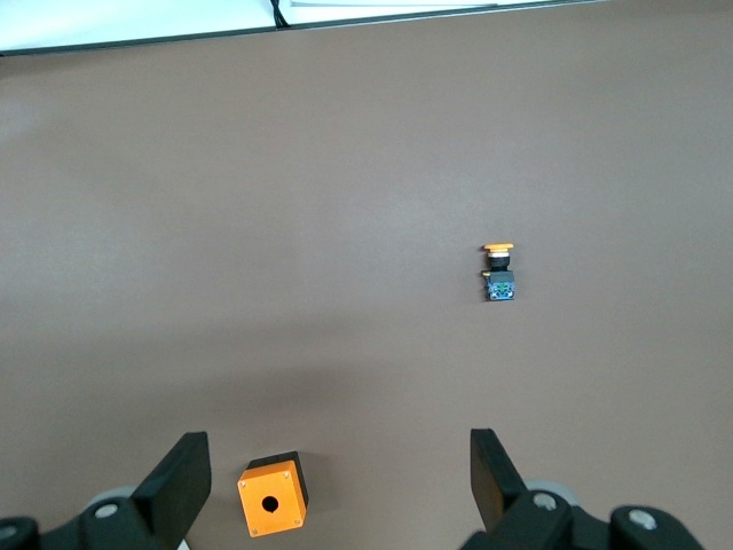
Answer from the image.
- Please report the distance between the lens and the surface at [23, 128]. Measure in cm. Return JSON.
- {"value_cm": 62.4}
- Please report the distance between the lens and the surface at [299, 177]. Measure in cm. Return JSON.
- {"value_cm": 62.4}
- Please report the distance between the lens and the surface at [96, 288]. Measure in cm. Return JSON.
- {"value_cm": 63.1}
